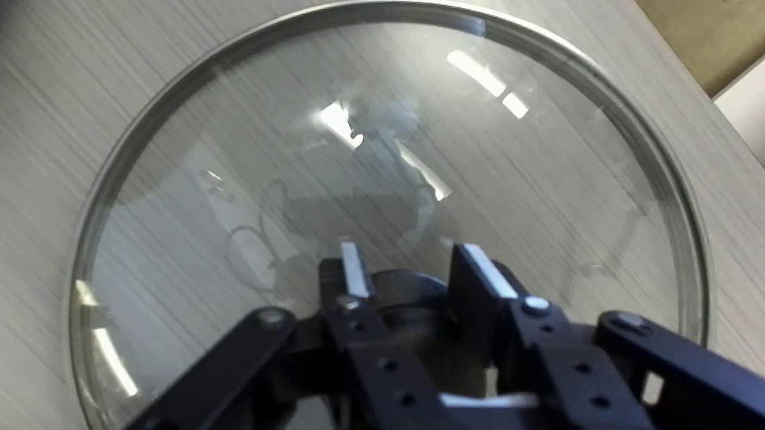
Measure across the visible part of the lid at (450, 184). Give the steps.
Real span ≈ 23.1 cm
Edge pixels: (77, 247), (666, 148)
Span in pixels = √((666 - 77)² + (247 - 148)²) = 597 px
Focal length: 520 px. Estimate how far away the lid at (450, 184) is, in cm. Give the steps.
Depth = focal length × real span / span in pixels = 520 × 23.1 / 597 = 20.1 cm
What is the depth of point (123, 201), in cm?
20.3
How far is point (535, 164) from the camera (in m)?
0.201
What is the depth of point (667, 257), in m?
0.206
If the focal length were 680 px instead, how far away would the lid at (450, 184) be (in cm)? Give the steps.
Depth = focal length × real span / span in pixels = 680 × 23.1 / 597 = 26.3 cm
